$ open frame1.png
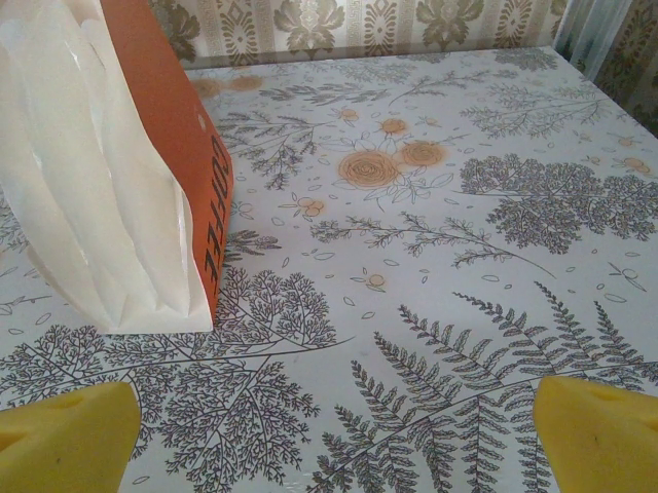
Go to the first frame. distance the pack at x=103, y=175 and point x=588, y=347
About 22 centimeters.

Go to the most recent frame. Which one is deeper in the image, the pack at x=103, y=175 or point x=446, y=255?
Point x=446, y=255.

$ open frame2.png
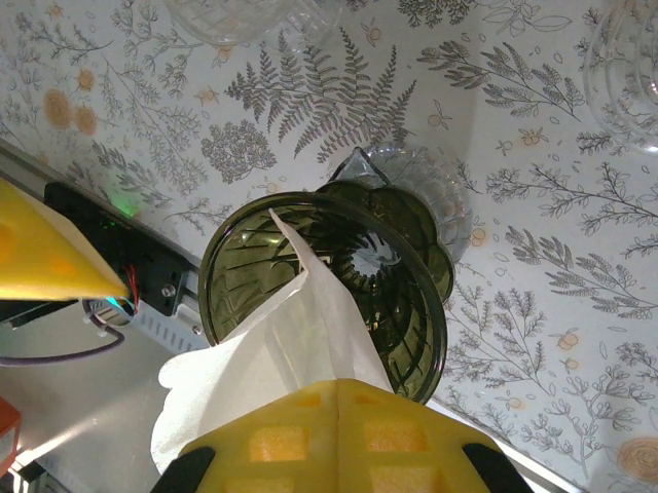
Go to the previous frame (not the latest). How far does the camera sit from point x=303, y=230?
About 23 centimeters.

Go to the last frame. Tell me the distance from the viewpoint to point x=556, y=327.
About 29 centimeters.

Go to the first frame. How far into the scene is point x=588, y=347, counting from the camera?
About 18 centimeters.

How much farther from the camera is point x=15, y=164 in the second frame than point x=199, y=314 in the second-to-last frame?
29 centimeters.

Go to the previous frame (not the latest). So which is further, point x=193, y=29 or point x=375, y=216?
Point x=193, y=29.

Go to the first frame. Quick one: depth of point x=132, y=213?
About 16 centimeters.

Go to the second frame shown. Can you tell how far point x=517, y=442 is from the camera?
About 33 centimeters.

